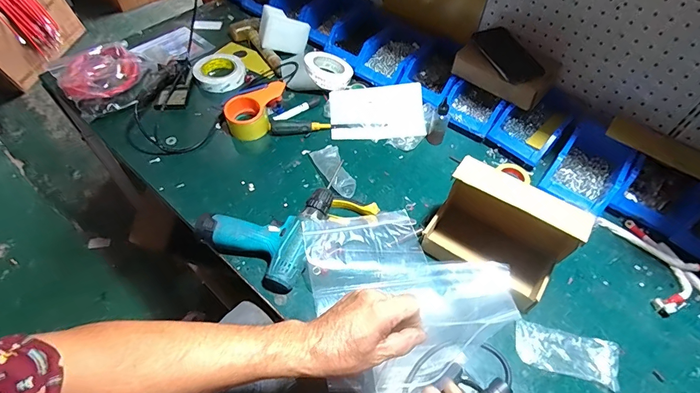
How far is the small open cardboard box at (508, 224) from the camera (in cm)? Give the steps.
Endpoints: (452, 173), (586, 242)
Actual size: about 24.2 cm
Apparent size = sqrt((586 - 452)^2 + (242 - 173)^2) = 151 px
Focal length: about 370 px
Depth = focal length * actual size / apparent size = 370 * 24.2 / 151 = 59.3 cm
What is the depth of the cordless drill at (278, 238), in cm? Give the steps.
Endpoints: (194, 226), (339, 169)
Actual size: about 27.7 cm
Apparent size = sqrt((339 - 194)^2 + (226 - 169)^2) = 156 px
Depth = focal length * actual size / apparent size = 370 * 27.7 / 156 = 65.7 cm
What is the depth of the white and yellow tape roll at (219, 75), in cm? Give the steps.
Endpoints: (192, 72), (246, 72)
Actual size: about 13.5 cm
Apparent size = 246 - 192 = 54 px
Depth = focal length * actual size / apparent size = 370 * 13.5 / 54 = 92.5 cm
